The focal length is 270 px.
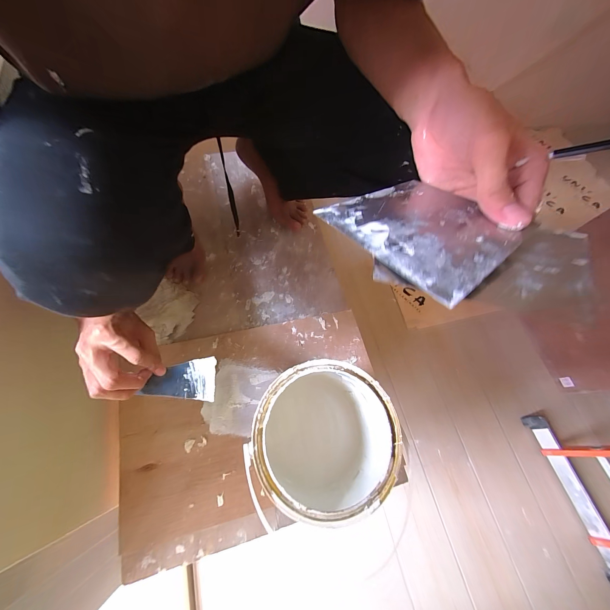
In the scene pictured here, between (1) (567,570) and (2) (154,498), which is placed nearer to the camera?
(2) (154,498)

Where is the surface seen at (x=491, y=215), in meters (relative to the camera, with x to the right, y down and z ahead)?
(0.126, -0.060, 0.182)

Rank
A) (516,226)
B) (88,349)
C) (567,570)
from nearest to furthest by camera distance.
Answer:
(516,226) < (88,349) < (567,570)

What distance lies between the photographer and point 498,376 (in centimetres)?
113.7

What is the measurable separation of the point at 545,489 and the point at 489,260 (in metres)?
1.344

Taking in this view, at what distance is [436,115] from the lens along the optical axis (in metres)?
0.205

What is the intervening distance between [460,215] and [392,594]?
3.956 ft

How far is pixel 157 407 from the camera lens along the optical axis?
45.3cm

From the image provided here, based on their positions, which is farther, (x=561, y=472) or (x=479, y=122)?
(x=561, y=472)

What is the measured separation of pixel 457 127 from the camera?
0.188 m

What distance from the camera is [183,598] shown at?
81.2 cm

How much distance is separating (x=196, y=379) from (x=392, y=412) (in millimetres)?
242

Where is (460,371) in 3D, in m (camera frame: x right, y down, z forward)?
(0.670, 0.286, 1.168)

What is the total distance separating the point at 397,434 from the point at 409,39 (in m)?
0.400

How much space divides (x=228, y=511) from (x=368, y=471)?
234mm

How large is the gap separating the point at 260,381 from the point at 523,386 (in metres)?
1.174

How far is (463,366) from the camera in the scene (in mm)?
1168

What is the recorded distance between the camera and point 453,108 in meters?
0.193

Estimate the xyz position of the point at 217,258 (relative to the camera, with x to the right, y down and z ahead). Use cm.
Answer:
(-19.5, -10.3, 60.4)

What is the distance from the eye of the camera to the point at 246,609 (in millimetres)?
868

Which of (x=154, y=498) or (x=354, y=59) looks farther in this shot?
(x=154, y=498)

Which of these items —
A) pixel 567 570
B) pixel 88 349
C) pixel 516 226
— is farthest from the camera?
pixel 567 570

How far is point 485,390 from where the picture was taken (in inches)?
44.44
